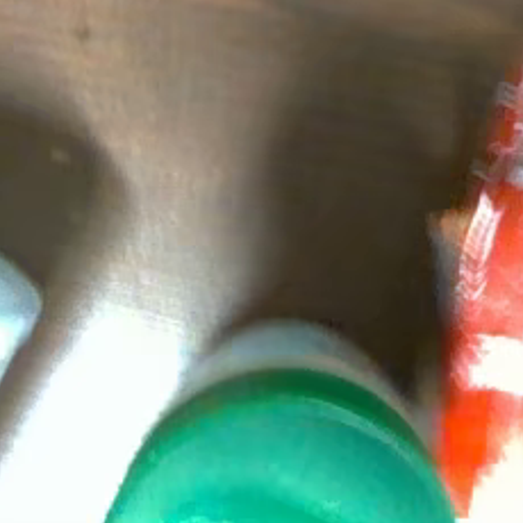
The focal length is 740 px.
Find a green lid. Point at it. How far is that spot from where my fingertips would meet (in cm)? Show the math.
Where the fingertips would meet: at (296, 449), depth ≈ 9.5 cm
Green lid: at (283, 499), depth ≈ 12.2 cm
Ahead = object depth − fingertip depth = 12.2 − 9.5 = 2.7 cm
Right of the fingertips ≈ -0.2 cm
Down from the fingertips ≈ 1.8 cm
Straight-line distance = √(ahead² + right² + down²) = √(2.7² + (-0.2)² + 1.8²) = 3.3 cm
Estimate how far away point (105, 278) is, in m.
0.210
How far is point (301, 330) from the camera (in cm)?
20.1
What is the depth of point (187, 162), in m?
0.212
